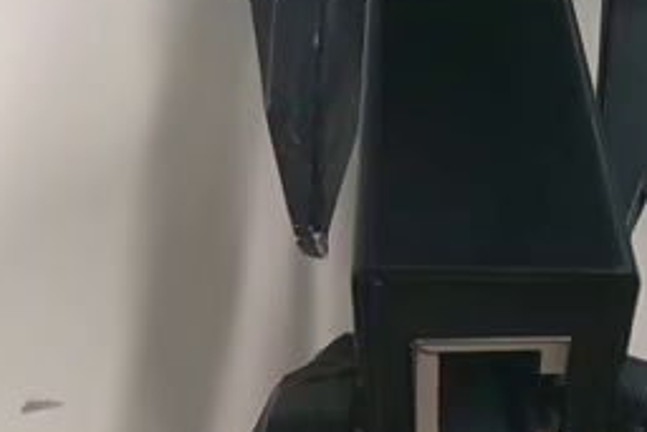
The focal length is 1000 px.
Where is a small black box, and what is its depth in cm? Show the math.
Location: (494, 246)
Edge pixels: (357, 308), (633, 308)
Size in the image = 633 − 357 = 276 px
Physical size ≈ 2.0 cm
Distance = focal length × physical size ÷ size in the image = 1000 × 2.0 ÷ 276 = 7.2 cm
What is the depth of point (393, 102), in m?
0.087
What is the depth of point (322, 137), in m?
0.141
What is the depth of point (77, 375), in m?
0.185
